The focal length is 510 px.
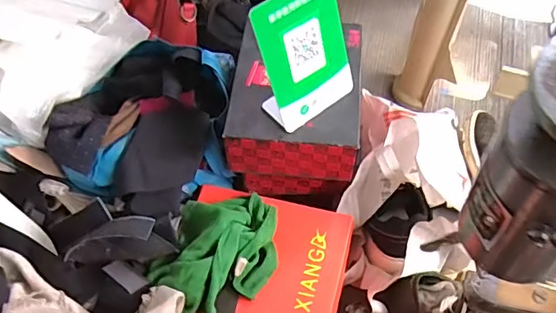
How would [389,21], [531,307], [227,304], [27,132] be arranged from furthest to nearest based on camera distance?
[389,21]
[27,132]
[227,304]
[531,307]

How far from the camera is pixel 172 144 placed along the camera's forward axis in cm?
67.2

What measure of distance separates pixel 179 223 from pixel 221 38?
38.7cm

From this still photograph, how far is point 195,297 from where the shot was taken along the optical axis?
604 mm

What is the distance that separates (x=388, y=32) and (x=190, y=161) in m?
0.560

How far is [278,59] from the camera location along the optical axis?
58.0cm

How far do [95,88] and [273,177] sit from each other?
276 mm

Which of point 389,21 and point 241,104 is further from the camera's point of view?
point 389,21

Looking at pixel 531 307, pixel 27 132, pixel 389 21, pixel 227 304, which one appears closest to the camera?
pixel 531 307

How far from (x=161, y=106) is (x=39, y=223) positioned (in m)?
0.229

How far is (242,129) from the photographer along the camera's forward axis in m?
0.634

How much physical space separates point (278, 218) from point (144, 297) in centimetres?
19.5

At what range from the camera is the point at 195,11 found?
890 millimetres

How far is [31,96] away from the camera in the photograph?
690mm

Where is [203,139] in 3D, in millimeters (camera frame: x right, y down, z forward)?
(-93, -20, 668)

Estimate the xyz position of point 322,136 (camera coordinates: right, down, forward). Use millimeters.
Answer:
(56, -23, 631)

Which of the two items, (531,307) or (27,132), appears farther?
(27,132)

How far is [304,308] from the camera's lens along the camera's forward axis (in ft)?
2.051

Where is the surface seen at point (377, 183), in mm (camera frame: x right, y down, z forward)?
(144, 41, 728)

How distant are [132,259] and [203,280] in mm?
103

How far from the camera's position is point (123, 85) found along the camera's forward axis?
726 millimetres

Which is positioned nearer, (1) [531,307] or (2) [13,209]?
(1) [531,307]

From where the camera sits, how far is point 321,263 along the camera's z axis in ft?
2.162
